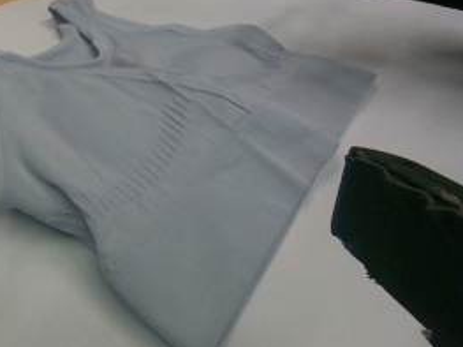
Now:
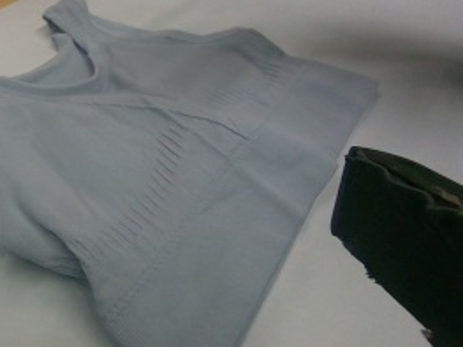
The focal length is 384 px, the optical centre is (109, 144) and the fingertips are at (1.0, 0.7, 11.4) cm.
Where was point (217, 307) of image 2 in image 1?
[222, 267]
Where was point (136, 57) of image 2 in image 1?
[139, 45]
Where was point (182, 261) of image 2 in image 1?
[186, 222]
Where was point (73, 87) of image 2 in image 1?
[78, 65]
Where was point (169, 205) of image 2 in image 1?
[174, 169]
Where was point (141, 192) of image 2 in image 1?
[146, 157]
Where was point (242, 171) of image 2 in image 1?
[245, 142]
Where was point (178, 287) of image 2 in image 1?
[182, 247]
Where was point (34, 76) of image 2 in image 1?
[38, 58]
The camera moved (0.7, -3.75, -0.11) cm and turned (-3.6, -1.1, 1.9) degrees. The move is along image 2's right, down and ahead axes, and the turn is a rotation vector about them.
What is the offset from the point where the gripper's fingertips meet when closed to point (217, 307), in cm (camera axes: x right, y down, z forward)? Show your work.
Same point in image 1: (222, 267)
Lens distortion: small
Corrected for the turn = (222, 267) rotated by (3.6, 1.1, -1.9) degrees = (232, 238)
Disparity in y = 238 - 307 = -69 px
Pixels from centre = 238 - 144 = 94 px
Depth = (focal length · move down - pixels from centre · move ahead) / disparity = (384 · (-3.75) - 94 · (-0.11)) / (-69) = (-1440 - (-10.34)) / (-69) = -1429.66 / (-69) = 20.7 cm
Right of the camera = (x - centre x) · depth / focal length = (217 - 109) · 20.7 / 384 = 5.8 cm
Down from the camera = (y - centre y) · depth / focal length = (307 - 144) · 20.7 / 384 = 8.8 cm
From the fingertips = (right, down, depth) - fingertips = (5.8, 8.8, 20.7) - (1.0, 0.7, 11.4) = (4.8, 8.1, 9.3) cm
If I closed now, would that point be between the fingertips? no
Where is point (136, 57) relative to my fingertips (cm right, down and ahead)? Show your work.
Same point in image 1: (139, 45)
Lens distortion: small
Corrected for the turn = (139, 45) rotated by (3.6, 1.1, -1.9) degrees = (143, 18)
Disparity in y = 18 - 57 = -39 px
Pixels from centre = 18 - 144 = -126 px
Depth = (focal length · move down - pixels from centre · move ahead) / disparity = (384 · (-3.75) - (-126) · (-0.11)) / (-39) = (-1440 - 13.86) / (-39) = -1453.86 / (-39) = 37.3 cm
Right of the camera = (x - centre x) · depth / focal length = (136 - 109) · 37.3 / 384 = 2.6 cm
Down from the camera = (y - centre y) · depth / focal length = (57 - 144) · 37.3 / 384 = -8.5 cm
From the fingertips = (right, down, depth) - fingertips = (2.6, -8.5, 37.3) - (1.0, 0.7, 11.4) = (1.6, -9.2, 25.9) cm
If I closed now, would that point be between the fingertips? no
